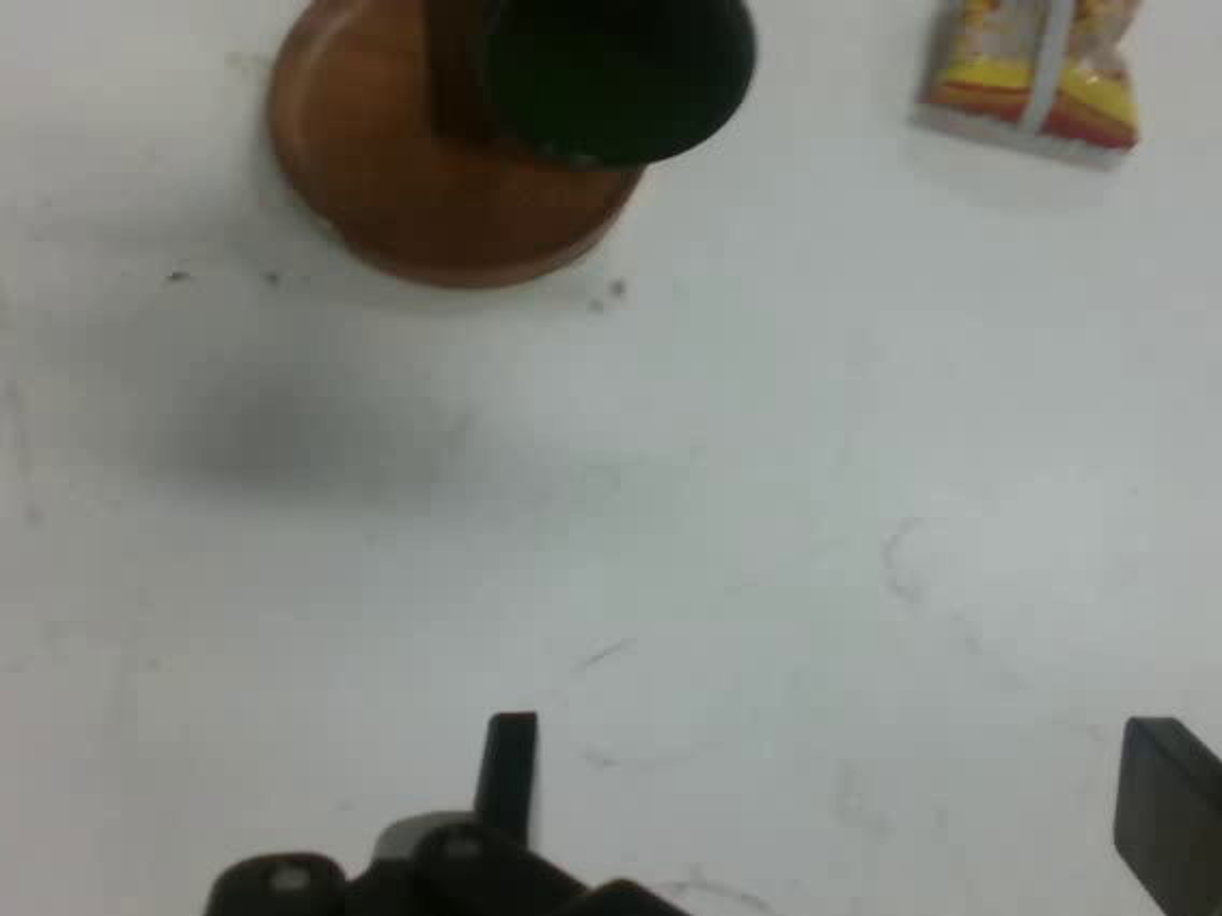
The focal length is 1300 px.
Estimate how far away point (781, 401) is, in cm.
49.1
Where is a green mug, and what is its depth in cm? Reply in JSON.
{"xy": [606, 74], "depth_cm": 42.2}
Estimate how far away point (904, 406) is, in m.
0.493
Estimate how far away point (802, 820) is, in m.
0.444
